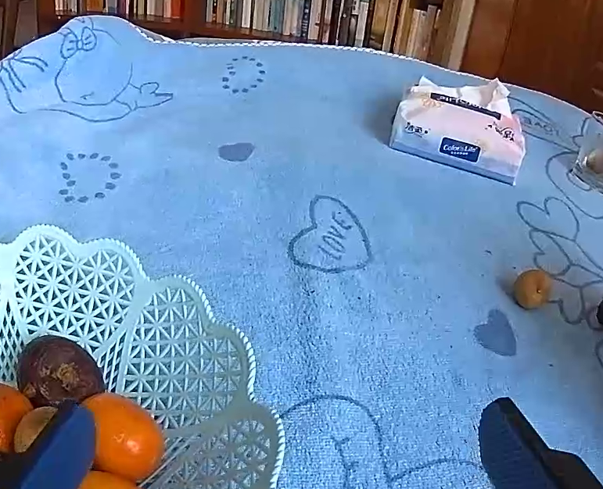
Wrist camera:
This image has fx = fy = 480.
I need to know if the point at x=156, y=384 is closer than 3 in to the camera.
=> No
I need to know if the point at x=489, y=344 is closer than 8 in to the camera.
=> No
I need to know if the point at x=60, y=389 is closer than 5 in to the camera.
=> No
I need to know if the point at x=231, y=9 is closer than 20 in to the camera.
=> No
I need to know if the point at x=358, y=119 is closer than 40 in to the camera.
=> Yes
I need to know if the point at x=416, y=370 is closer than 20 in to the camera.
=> Yes
